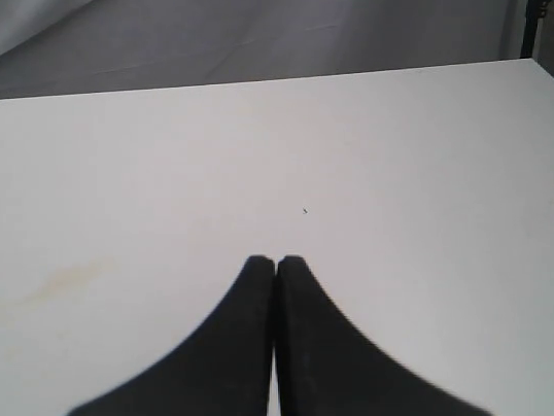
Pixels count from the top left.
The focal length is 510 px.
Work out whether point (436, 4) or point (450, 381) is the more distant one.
point (436, 4)

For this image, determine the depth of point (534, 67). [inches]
24.6 in

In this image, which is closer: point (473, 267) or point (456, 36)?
point (473, 267)

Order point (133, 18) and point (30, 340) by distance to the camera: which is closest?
point (30, 340)

